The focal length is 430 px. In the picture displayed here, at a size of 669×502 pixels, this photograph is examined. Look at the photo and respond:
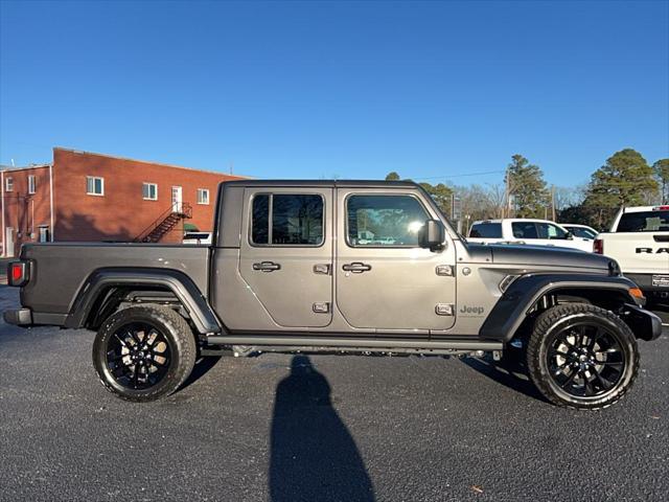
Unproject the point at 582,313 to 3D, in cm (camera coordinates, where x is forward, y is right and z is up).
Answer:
(377, 218, -55)

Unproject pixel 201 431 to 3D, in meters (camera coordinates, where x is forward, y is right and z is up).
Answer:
(3.42, -1.06, -1.43)

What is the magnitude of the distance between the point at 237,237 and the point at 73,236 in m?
31.8

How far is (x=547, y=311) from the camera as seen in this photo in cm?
388

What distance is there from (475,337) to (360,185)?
1.75m

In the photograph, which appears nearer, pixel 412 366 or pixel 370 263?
pixel 370 263

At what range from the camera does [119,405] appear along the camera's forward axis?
3.91 m

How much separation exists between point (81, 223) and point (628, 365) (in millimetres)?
34547

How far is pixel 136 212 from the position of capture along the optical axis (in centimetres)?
3400

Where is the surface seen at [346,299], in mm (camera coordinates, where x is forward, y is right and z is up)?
(3939, 110, -445)

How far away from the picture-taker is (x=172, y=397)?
4.12 meters

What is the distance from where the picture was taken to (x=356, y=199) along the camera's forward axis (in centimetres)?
407

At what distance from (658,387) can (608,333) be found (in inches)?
47.1

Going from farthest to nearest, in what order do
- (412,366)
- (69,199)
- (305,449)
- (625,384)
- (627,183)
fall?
(627,183) → (69,199) → (412,366) → (625,384) → (305,449)

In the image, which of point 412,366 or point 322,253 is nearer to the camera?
point 322,253

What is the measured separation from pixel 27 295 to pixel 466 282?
416cm

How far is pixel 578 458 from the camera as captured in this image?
9.85 ft

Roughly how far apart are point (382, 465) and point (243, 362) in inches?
110

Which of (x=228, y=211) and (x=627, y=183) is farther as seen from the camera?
(x=627, y=183)

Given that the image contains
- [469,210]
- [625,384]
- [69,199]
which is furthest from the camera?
[469,210]

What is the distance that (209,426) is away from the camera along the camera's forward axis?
351 centimetres

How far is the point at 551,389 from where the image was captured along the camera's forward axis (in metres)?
3.73

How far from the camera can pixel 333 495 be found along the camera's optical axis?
258cm
